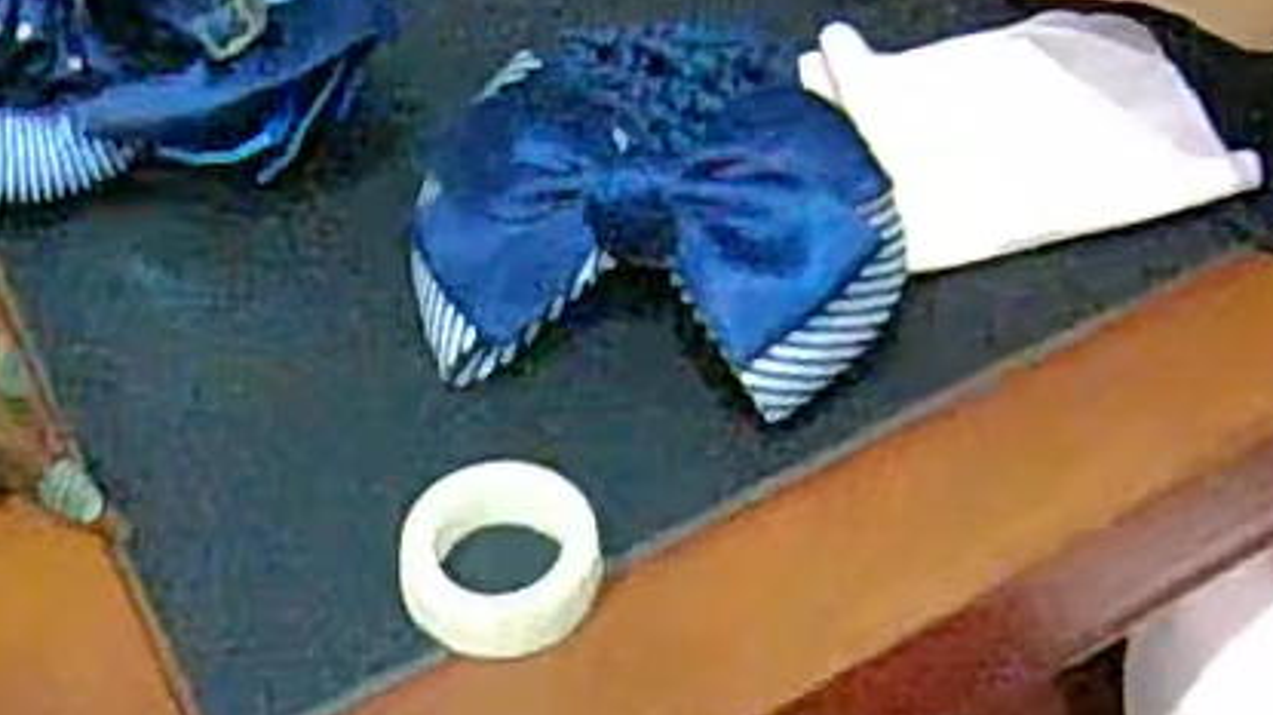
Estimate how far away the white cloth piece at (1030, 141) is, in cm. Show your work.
Endpoints: (799, 63), (1261, 182)
Real span ~ 11.2 cm
Span in the image = sqrt((1261 - 799)**2 + (182 - 63)**2) = 477 px
Focal length ~ 1780 px
Depth = focal length * real span / span in the image = 1780 * 11.2 / 477 = 41.8 cm
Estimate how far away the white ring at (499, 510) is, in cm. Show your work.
Endpoints: (397, 561), (604, 561)
Real span ~ 3.9 cm
Span in the image = 604 - 397 = 207 px
Depth = focal length * real span / span in the image = 1780 * 3.9 / 207 = 33.5 cm
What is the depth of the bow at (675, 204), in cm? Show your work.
Endpoints: (408, 231), (906, 231)
Real span ~ 10.7 cm
Span in the image = 906 - 408 = 498 px
Depth = focal length * real span / span in the image = 1780 * 10.7 / 498 = 38.2 cm
